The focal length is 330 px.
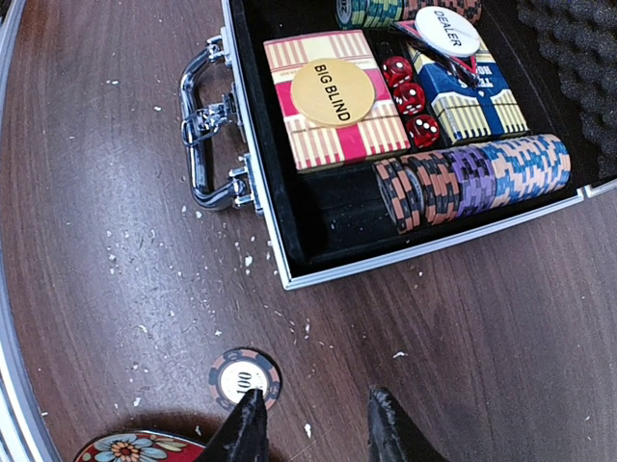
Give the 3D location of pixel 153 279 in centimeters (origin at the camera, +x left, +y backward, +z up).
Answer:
(9.3, -17.4, -3.0)

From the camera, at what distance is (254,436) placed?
0.076m

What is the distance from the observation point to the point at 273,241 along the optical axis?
0.150 metres

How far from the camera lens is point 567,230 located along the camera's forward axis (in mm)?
199

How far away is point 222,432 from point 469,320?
0.545 feet

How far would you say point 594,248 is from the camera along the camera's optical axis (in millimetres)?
199

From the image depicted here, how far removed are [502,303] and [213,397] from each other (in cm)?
18.7

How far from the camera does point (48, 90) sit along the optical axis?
19.2 cm

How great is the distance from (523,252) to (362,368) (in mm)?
134

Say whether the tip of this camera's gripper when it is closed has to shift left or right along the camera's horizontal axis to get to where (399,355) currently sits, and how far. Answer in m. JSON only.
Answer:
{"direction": "right", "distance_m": 0.048}

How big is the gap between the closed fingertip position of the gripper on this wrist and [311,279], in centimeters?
6.5

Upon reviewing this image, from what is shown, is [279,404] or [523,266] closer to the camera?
[279,404]

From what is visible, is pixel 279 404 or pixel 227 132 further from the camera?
pixel 227 132

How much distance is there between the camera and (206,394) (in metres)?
0.164

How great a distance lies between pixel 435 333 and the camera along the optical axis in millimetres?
179

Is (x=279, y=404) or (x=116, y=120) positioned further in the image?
(x=116, y=120)

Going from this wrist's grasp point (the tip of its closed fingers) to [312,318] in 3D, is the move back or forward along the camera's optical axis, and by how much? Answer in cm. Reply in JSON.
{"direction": "forward", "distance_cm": 8.5}

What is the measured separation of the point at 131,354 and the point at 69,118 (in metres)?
0.176

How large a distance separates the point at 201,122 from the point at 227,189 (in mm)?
44

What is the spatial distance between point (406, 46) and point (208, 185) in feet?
0.531

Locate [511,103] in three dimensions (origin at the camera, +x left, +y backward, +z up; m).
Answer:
(-0.136, -0.185, 0.086)

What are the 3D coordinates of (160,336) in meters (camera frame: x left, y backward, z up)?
(0.088, -0.168, -0.062)

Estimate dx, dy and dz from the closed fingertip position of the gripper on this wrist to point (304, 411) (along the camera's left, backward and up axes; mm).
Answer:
(7, -74, -49)

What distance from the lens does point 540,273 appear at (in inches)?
7.52

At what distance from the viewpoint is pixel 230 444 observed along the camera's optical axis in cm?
6.2
